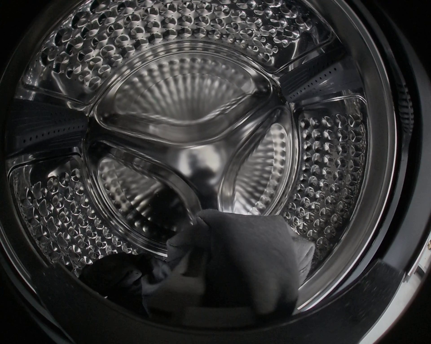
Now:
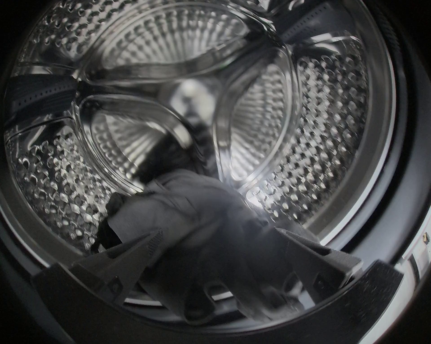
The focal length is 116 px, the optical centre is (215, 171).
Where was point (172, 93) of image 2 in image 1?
[181, 155]
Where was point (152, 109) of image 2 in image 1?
[159, 167]
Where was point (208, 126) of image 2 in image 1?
[213, 188]
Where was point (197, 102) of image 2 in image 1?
[204, 165]
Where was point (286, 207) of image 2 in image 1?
hidden
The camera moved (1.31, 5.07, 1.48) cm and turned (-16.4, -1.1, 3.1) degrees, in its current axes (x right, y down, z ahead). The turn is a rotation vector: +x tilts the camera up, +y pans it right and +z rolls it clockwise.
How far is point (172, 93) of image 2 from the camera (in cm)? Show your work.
Match in image 1: (181, 155)
Lens distortion: too large to triangulate
Depth ~ 16.3 cm
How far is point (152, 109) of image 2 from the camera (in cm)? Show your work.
Match in image 1: (159, 167)
Lens distortion: too large to triangulate
Depth ~ 16.9 cm
